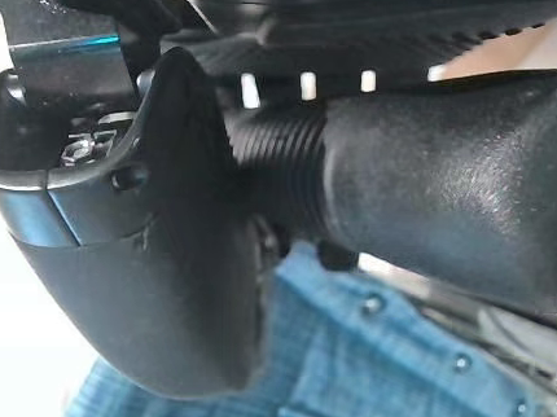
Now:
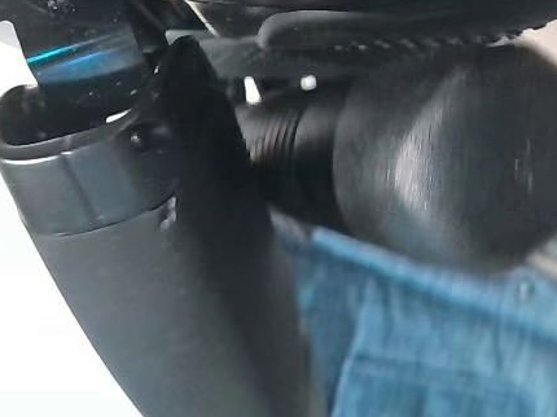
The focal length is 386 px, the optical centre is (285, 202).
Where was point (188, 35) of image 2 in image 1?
on the gripper
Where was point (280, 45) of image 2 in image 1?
on the gripper
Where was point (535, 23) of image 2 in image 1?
on the gripper
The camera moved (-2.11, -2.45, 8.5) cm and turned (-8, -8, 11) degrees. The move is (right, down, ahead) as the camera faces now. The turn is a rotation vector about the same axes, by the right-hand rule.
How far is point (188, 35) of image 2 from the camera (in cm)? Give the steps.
In image 1: it moves with the camera, so can't triangulate
Depth ≈ 6.2 cm
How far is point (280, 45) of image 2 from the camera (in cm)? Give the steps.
In image 1: it moves with the camera, so can't triangulate
Depth ≈ 6.2 cm
